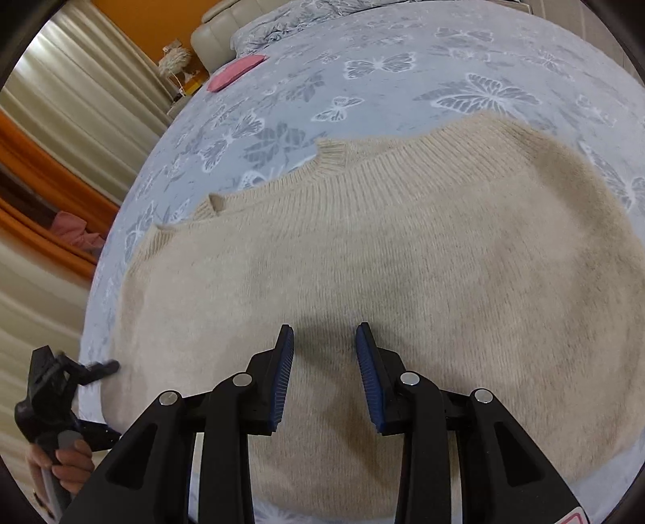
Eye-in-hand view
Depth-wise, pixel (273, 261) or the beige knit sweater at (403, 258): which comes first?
the beige knit sweater at (403, 258)

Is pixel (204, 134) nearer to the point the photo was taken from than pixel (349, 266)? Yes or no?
no

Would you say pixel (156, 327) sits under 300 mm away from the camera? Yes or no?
yes

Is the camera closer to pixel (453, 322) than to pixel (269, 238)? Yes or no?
yes

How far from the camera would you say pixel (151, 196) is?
around 454 mm

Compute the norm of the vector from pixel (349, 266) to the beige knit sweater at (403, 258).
around 32 mm

